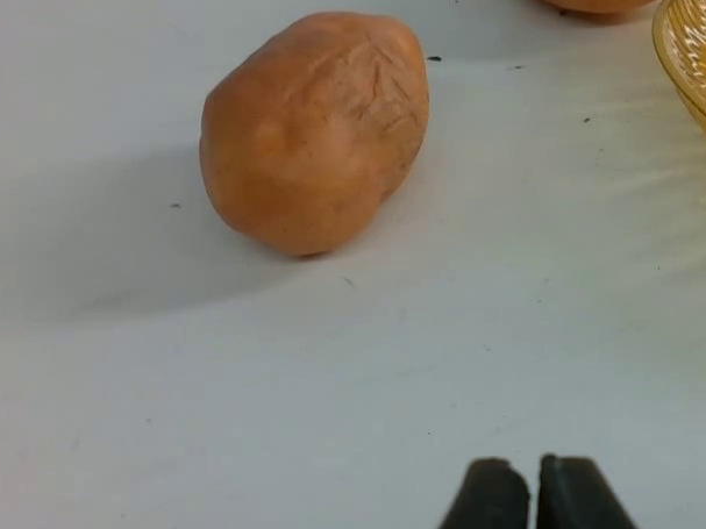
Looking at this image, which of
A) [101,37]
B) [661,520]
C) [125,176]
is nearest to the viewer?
[661,520]

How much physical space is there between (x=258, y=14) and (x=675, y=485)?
11.77 inches

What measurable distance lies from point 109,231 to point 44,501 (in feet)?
0.360

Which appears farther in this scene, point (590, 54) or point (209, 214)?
point (590, 54)

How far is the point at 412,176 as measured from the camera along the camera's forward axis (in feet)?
1.210

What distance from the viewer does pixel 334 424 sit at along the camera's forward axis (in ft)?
0.950

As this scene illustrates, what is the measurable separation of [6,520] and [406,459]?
101 millimetres

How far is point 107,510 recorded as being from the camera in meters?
0.279

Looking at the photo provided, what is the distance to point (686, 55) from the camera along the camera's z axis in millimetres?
356

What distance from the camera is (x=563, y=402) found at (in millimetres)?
283

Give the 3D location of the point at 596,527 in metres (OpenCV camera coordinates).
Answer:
(0.022, 0.024, 0.095)

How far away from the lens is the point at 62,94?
0.439 m

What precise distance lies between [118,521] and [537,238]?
151 millimetres

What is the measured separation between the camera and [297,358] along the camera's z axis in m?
0.310

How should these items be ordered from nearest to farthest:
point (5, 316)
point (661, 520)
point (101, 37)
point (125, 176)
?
point (661, 520) → point (5, 316) → point (125, 176) → point (101, 37)

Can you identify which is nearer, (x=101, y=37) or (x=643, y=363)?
(x=643, y=363)

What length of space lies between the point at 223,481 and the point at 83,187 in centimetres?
15.0

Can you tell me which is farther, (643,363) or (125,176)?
(125,176)

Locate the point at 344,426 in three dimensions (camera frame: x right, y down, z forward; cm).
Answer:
(-0.2, 4.4, 28.8)

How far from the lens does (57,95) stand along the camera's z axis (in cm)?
43.9

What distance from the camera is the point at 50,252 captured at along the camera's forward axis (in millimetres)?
363

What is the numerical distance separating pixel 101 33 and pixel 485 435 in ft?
0.925

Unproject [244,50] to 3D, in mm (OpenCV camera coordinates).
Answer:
(-44, -89, 451)
